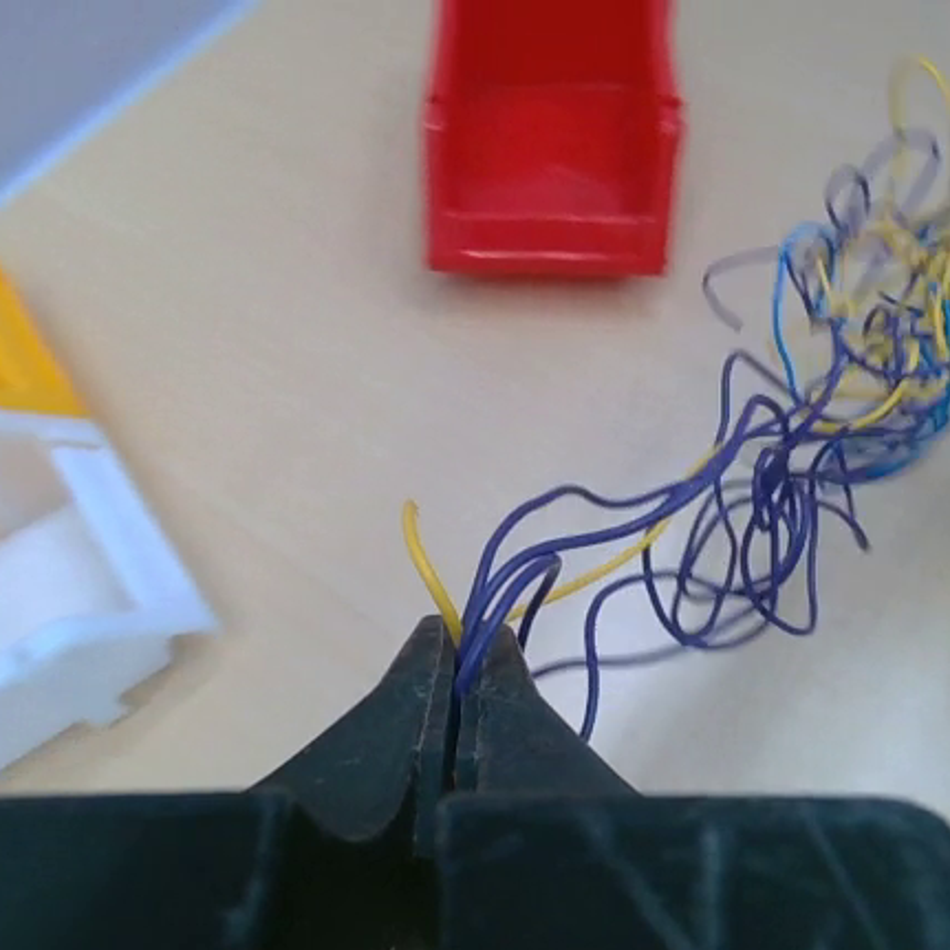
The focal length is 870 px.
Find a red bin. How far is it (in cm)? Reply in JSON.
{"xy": [552, 100], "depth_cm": 51.5}
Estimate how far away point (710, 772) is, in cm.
34.8
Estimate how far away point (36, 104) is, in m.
0.484
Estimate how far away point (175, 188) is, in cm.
49.7
